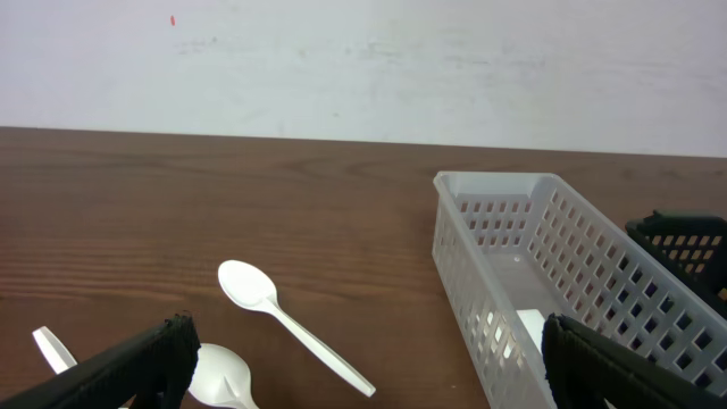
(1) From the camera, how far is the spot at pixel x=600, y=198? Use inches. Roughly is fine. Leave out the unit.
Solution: 20
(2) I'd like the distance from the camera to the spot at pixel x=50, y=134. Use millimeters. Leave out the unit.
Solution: 550
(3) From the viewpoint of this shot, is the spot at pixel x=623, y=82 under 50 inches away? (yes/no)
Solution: yes
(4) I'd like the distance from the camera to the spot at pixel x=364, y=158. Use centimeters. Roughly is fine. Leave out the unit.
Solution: 56
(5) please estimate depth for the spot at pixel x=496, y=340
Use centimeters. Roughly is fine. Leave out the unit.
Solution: 23
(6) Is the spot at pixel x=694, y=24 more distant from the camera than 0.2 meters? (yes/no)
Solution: yes
